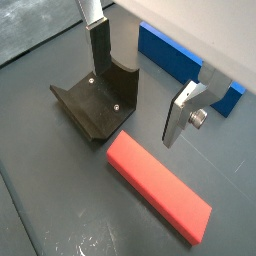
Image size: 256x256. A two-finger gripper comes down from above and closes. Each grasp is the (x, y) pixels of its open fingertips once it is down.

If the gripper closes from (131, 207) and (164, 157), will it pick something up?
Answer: Yes

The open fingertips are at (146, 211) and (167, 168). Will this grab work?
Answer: Yes

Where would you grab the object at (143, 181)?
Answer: [[133, 208], [170, 163]]

